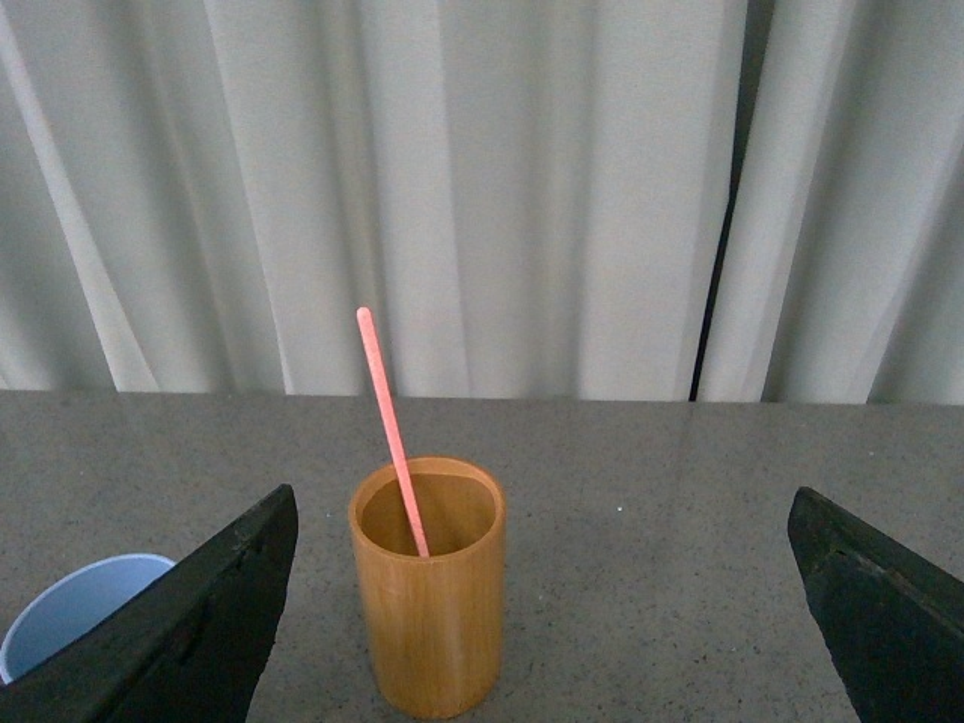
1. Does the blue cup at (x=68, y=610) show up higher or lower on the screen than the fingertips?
lower
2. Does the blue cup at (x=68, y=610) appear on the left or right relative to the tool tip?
left
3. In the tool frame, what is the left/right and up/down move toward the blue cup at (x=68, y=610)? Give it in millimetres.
left by 216 and down by 183
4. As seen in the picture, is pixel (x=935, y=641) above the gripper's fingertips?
no
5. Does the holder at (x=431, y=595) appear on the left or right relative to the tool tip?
left
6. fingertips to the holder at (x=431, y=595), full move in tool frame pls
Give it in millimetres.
left by 33, down by 168 and forward by 118
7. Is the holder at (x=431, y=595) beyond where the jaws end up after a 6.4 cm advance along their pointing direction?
yes
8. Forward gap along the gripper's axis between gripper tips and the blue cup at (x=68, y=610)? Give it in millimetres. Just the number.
120
